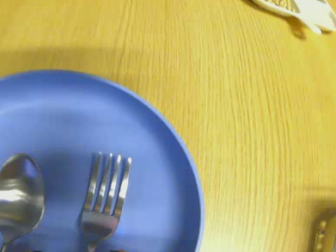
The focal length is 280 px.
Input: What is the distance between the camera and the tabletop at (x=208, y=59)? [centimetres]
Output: 25.5cm
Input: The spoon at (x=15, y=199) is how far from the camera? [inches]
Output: 6.3in
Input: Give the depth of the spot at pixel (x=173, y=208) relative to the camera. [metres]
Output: 0.179m
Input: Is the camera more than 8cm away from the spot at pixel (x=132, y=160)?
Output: Yep
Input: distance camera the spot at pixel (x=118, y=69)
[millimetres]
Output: 235mm
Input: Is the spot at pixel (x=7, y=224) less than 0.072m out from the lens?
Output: Nope
